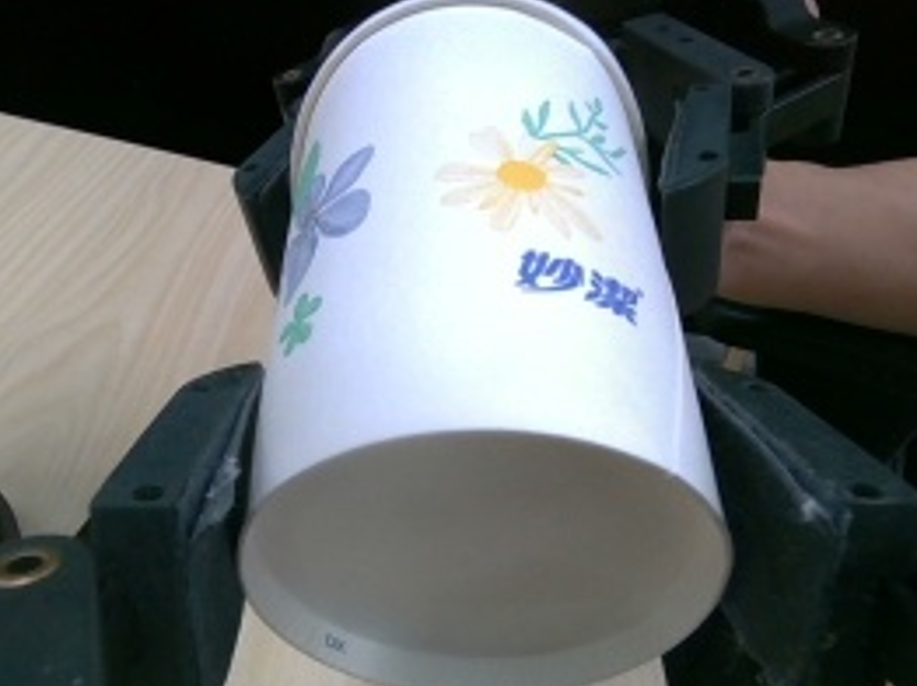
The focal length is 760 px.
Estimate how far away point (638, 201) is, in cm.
9.9
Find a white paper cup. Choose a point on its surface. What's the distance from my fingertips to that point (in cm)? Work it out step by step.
Where the fingertips would meet: pixel (464, 421), depth ≈ 11.4 cm
White paper cup: pixel (484, 551), depth ≈ 8.0 cm
Ahead = object depth - fingertip depth = 8.0 - 11.4 = -3.4 cm
Right of the fingertips ≈ -0.1 cm
Down from the fingertips ≈ 1.2 cm
Distance = √(ahead² + right² + down²) = √((-3.4)² + (-0.1)² + 1.2²) = 3.6 cm
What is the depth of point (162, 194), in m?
0.455
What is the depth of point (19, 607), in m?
0.063
